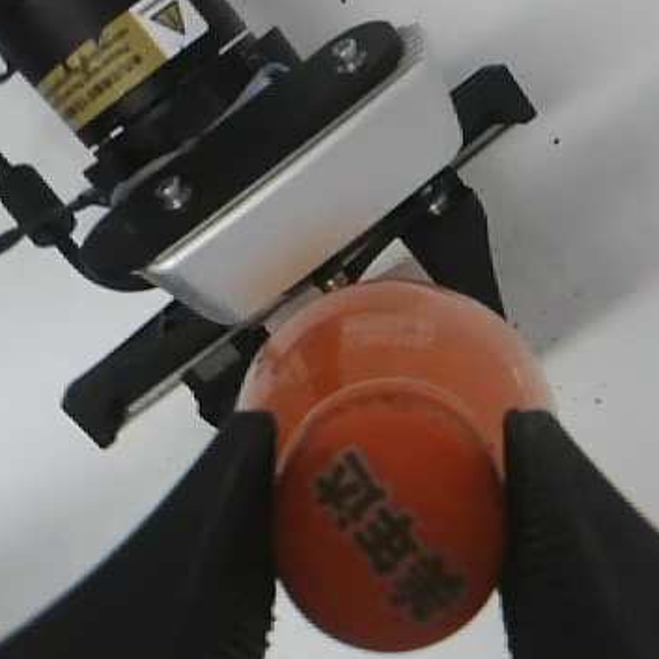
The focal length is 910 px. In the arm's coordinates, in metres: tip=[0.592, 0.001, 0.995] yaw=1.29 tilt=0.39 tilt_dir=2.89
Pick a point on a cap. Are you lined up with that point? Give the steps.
Cap: at (392, 549)
Going straight down, the gripper lands at: (393, 482)
Error right in the image ≈ 0.000 m
Error up in the image ≈ -0.003 m
Image right, in the arm's axes = (cos(yaw), sin(yaw)) = (cos(1.29), sin(1.29)) = (0.277, 0.961)
Image up, in the arm's axes = (-sin(yaw), cos(yaw)) = (-0.961, 0.277)
Move = error right × image right + error up × image up = 0.000 × (0.277, 0.961) + (-0.003) × (-0.961, 0.277) = (0.003, -0.001) m
Goal = tip + move = (0.592, 0.001) + (0.003, -0.001) = (0.595, 0.000) m
Distance to move = √(0.003² + (-0.001)²) = 0.003 m
Lined up (within 0.02 m)? 0.003 < 0.02, so yes
